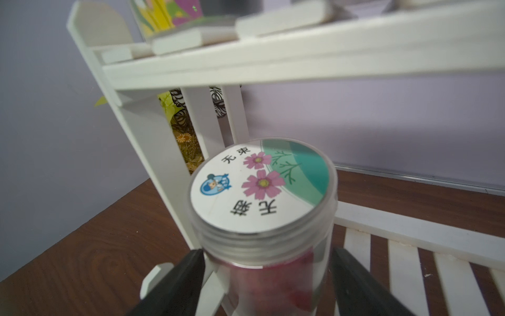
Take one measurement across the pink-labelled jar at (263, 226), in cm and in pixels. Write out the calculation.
True size ~ 6.6 cm
Edges: (193, 226), (332, 226)
Size in the image = 332 - 193 = 139 px
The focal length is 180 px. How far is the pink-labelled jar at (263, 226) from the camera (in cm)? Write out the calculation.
Depth = focal length * true size / size in the image = 180 * 6.6 / 139 = 8.5 cm
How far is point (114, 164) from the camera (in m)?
0.494
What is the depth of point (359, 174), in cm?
43.3
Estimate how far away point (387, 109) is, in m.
0.378
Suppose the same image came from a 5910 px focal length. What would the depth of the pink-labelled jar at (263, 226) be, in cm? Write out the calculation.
Depth = focal length * true size / size in the image = 5910 * 6.6 / 139 = 280.6 cm
